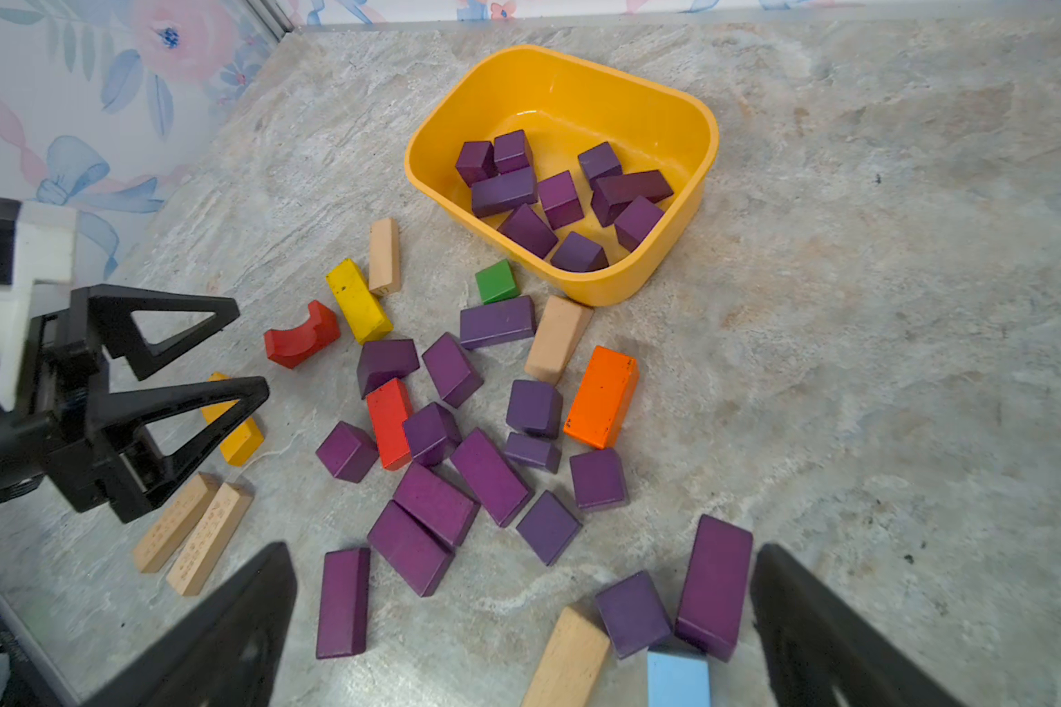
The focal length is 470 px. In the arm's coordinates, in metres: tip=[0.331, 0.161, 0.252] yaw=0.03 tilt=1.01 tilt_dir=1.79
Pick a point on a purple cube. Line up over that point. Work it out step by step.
Purple cube: pixel (634, 616)
Spot straight below the gripper: (640, 584)
Offset right in the image ≈ -0.005 m
Offset up in the image ≈ -0.015 m
Image right, in the arm's axes = (cos(yaw), sin(yaw)) = (cos(0.03), sin(0.03)) = (1.000, 0.030)
Image up, in the arm's axes = (-sin(yaw), cos(yaw)) = (-0.030, 1.000)
Move = offset right × image right + offset up × image up = -0.005 × (1.000, 0.030) + (-0.015) × (-0.030, 1.000) = (-0.005, -0.015) m
Goal = tip + move = (0.331, 0.161) + (-0.005, -0.015) = (0.326, 0.146) m
Distance to move = √((-0.005)² + (-0.015)²) = 0.016 m
Lined up before moving (within 0.02 m)? 0.016 < 0.02, so yes
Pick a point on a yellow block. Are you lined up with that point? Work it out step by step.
Yellow block: pixel (357, 301)
Spot straight below the gripper: (640, 584)
Offset right in the image ≈ -0.243 m
Offset up in the image ≈ 0.218 m
Image right, in the arm's axes = (cos(yaw), sin(yaw)) = (cos(0.03), sin(0.03)) = (1.000, 0.030)
Image up, in the arm's axes = (-sin(yaw), cos(yaw)) = (-0.030, 1.000)
Move = offset right × image right + offset up × image up = -0.243 × (1.000, 0.030) + 0.218 × (-0.030, 1.000) = (-0.250, 0.211) m
Goal = tip + move = (0.331, 0.161) + (-0.250, 0.211) = (0.081, 0.372) m
Distance to move = √((-0.250)² + 0.211²) = 0.327 m
Lined up (within 0.02 m)? 0.327 ≥ 0.02, so no
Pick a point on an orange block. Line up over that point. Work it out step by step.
Orange block: pixel (601, 402)
Spot straight below the gripper: (640, 584)
Offset right in the image ≈ -0.015 m
Offset up in the image ≈ 0.100 m
Image right, in the arm's axes = (cos(yaw), sin(yaw)) = (cos(0.03), sin(0.03)) = (1.000, 0.030)
Image up, in the arm's axes = (-sin(yaw), cos(yaw)) = (-0.030, 1.000)
Move = offset right × image right + offset up × image up = -0.015 × (1.000, 0.030) + 0.100 × (-0.030, 1.000) = (-0.018, 0.100) m
Goal = tip + move = (0.331, 0.161) + (-0.018, 0.100) = (0.313, 0.261) m
Distance to move = √((-0.018)² + 0.100²) = 0.102 m
Lined up before moving (within 0.02 m)? 0.102 ≥ 0.02, so no
